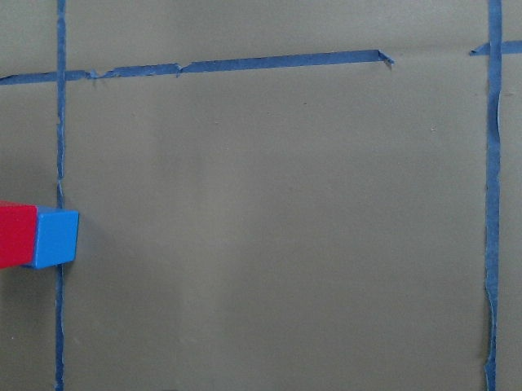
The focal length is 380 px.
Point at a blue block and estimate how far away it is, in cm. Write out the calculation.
Pixel: (57, 224)
Edges: (49, 266), (57, 209)
Apparent span = √((57 - 49)² + (266 - 209)²) = 58 px
Real span ≈ 5.3 cm
Depth = focal length · real span / apparent span = 380 · 5.3 / 58 = 34.7 cm
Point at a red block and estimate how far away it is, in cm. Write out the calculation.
Pixel: (17, 216)
Edges: (18, 204), (18, 265)
Apparent span = 265 - 204 = 61 px
Real span ≈ 5.1 cm
Depth = focal length · real span / apparent span = 380 · 5.1 / 61 = 31.8 cm
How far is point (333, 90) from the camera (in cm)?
32.4
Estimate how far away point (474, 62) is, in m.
0.301
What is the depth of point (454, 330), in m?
0.306
